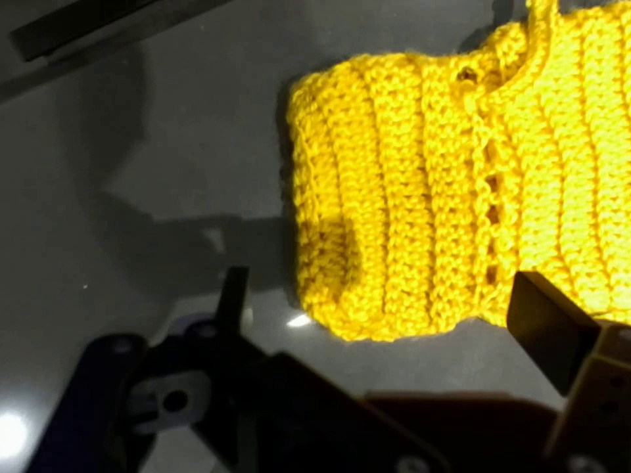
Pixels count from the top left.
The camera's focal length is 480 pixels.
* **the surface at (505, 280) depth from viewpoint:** 24.7 centimeters.
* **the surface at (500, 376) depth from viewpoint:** 28.9 centimeters.
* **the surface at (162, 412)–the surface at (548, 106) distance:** 24.0 centimeters.
